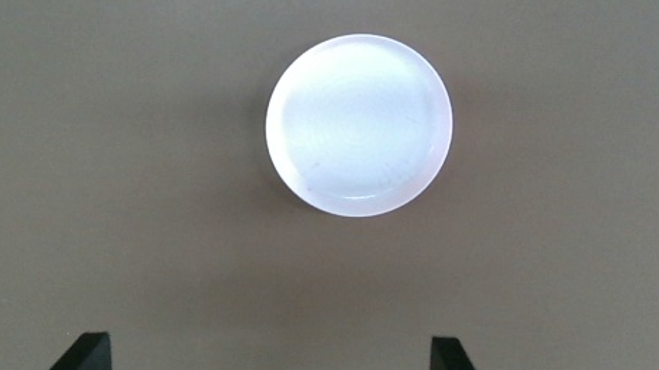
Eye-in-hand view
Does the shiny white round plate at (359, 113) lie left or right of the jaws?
right
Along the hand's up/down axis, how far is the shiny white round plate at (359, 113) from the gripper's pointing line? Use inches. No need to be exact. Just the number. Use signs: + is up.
+2
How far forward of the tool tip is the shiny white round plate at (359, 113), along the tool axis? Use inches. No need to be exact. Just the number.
16
